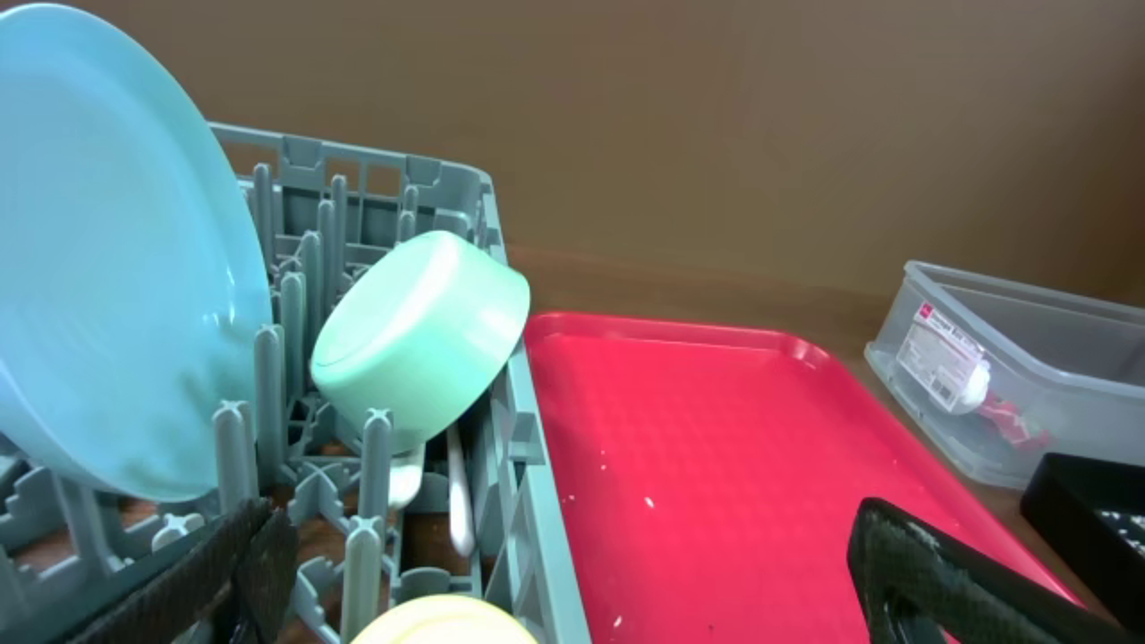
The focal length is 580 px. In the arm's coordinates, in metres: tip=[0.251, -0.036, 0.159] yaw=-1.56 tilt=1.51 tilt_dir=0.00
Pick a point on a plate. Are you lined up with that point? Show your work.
Plate: at (133, 288)
Going straight down, the gripper lands: below the picture
Gap right in the picture ≈ -0.165 m
Gap up in the picture ≈ 0.141 m
Picture right, in the arm's axes = (cos(yaw), sin(yaw)) = (cos(-1.56), sin(-1.56)) = (0.011, -1.000)
Picture up, in the arm's axes = (-sin(yaw), cos(yaw)) = (1.000, 0.011)
Move = gap right × picture right + gap up × picture up = -0.165 × (0.011, -1.000) + 0.141 × (1.000, 0.011) = (0.139, 0.167) m
Goal = tip + move = (0.251, -0.036) + (0.139, 0.167) = (0.390, 0.131) m
Distance to move = √(0.139² + 0.167²) = 0.217 m
Lined up (within 0.02 m)? 0.217 ≥ 0.02, so no
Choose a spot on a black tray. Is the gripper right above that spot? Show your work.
Black tray: at (1079, 537)
Going straight down, the gripper lands: below the picture
Gap right in the picture ≈ 0.371 m
Gap up in the picture ≈ 0.189 m
Picture right, in the arm's axes = (cos(yaw), sin(yaw)) = (cos(-1.56), sin(-1.56)) = (0.011, -1.000)
Picture up, in the arm's axes = (-sin(yaw), cos(yaw)) = (1.000, 0.011)
Move = gap right × picture right + gap up × picture up = 0.371 × (0.011, -1.000) + 0.189 × (1.000, 0.011) = (0.193, -0.369) m
Goal = tip + move = (0.251, -0.036) + (0.193, -0.369) = (0.444, -0.405) m
Distance to move = √(0.193² + (-0.369)²) = 0.416 m
Lined up (within 0.02 m)? 0.416 ≥ 0.02, so no
